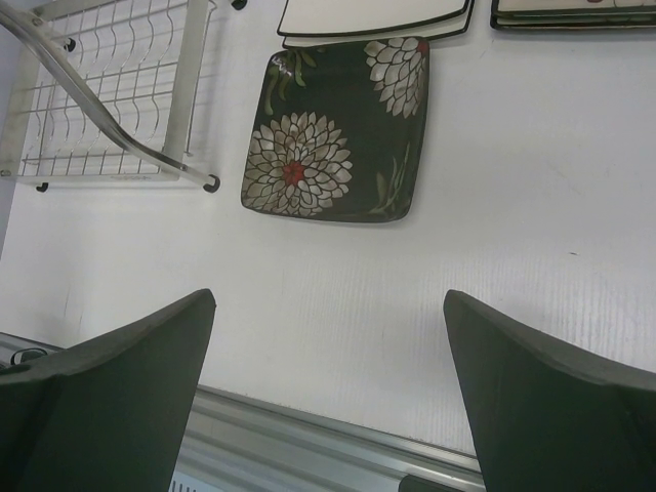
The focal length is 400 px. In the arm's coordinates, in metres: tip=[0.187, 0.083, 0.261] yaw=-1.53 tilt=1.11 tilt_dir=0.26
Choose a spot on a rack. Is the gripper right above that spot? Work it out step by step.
Rack: at (100, 112)
Going straight down, the gripper lands at: (438, 313)
Error right in the image ≈ -0.271 m
Error up in the image ≈ 0.186 m
Image right, in the arm's axes = (cos(yaw), sin(yaw)) = (cos(-1.53), sin(-1.53)) = (0.041, -0.999)
Image up, in the arm's axes = (-sin(yaw), cos(yaw)) = (0.999, 0.041)
Move = error right × image right + error up × image up = -0.271 × (0.041, -0.999) + 0.186 × (0.999, 0.041) = (0.175, 0.278) m
Target = tip + move = (0.187, 0.083) + (0.175, 0.278) = (0.362, 0.361) m
Distance to move = √(0.175² + 0.278²) = 0.328 m
Lined up (within 0.02 m)? 0.328 ≥ 0.02, so no
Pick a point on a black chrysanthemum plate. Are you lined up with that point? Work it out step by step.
Black chrysanthemum plate: at (335, 151)
Going straight down, the gripper lands at: (438, 313)
Error right in the image ≈ -0.096 m
Error up in the image ≈ 0.174 m
Image right, in the arm's axes = (cos(yaw), sin(yaw)) = (cos(-1.53), sin(-1.53)) = (0.041, -0.999)
Image up, in the arm's axes = (-sin(yaw), cos(yaw)) = (0.999, 0.041)
Move = error right × image right + error up × image up = -0.096 × (0.041, -0.999) + 0.174 × (0.999, 0.041) = (0.170, 0.103) m
Target = tip + move = (0.187, 0.083) + (0.170, 0.103) = (0.357, 0.186) m
Distance to move = √(0.170² + 0.103²) = 0.199 m
Lined up (within 0.02 m)? 0.199 ≥ 0.02, so no
